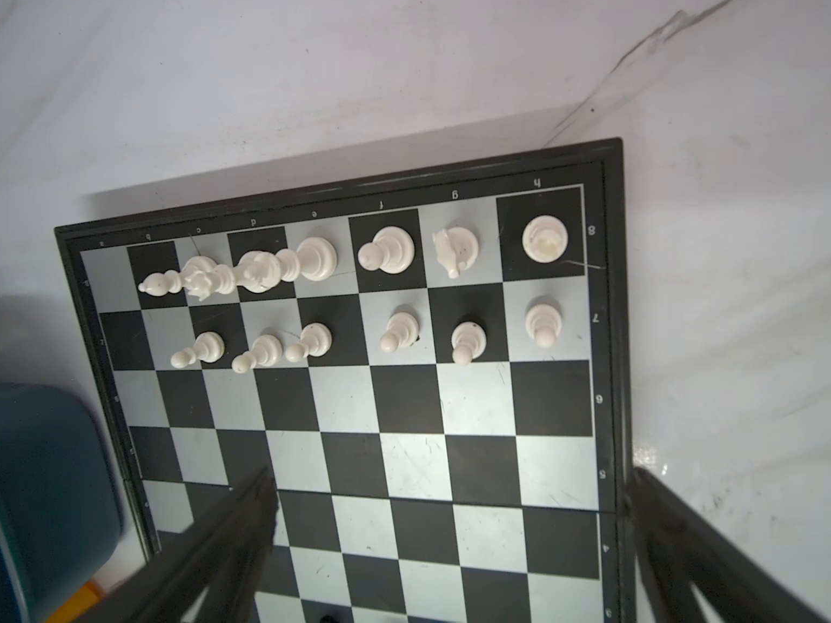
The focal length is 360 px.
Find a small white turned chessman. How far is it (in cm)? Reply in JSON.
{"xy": [455, 241], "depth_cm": 14.7}
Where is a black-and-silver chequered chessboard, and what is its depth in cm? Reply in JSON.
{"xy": [444, 470], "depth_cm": 18.8}
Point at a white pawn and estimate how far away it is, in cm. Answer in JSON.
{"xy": [209, 347], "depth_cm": 20.0}
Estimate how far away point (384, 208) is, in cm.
17.0
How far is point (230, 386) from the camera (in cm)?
21.0
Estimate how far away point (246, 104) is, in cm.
19.9
